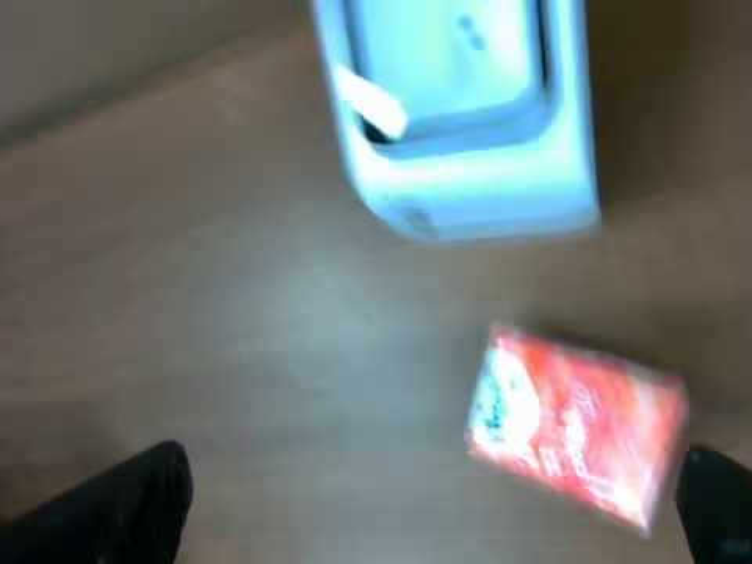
Figure out the distance from the fingertips to the scanner at (455, 124). Tell me briefly.
Answer:
It measures 12.6cm.
Euclidean distance, fingertips → the box at (580, 423)? Tell me briefly.
Answer:
Around 11.7cm to the box at (580, 423).
